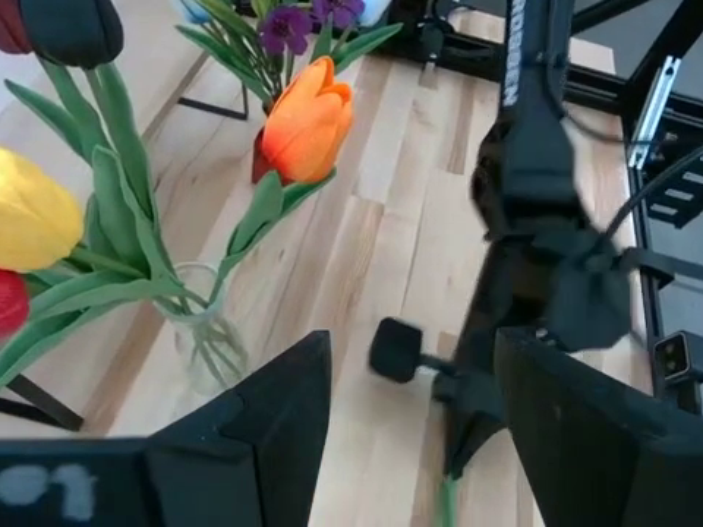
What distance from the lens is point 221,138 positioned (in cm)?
59.2

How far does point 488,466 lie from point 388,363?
0.142 meters

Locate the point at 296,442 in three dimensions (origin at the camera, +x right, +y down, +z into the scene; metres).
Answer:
(-0.008, 0.028, 0.073)

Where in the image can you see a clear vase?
(204, 330)

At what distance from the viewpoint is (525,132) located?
1.116 ft

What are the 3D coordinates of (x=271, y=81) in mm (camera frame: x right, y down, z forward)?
(-73, -169, 443)

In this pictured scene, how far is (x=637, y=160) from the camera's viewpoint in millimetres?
655

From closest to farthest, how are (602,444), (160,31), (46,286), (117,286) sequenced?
(602,444), (46,286), (117,286), (160,31)

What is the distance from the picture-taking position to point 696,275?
165.4cm

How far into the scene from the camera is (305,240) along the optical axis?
0.526 meters

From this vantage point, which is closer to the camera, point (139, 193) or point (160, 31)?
point (139, 193)

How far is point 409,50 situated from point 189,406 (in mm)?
579

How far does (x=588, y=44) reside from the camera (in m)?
0.793

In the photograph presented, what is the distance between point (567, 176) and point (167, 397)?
1.236 ft

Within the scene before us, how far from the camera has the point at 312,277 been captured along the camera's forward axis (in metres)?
0.502

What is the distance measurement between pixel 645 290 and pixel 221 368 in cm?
48.1

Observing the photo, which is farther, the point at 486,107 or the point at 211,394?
the point at 486,107

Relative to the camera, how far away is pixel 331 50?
0.411 metres
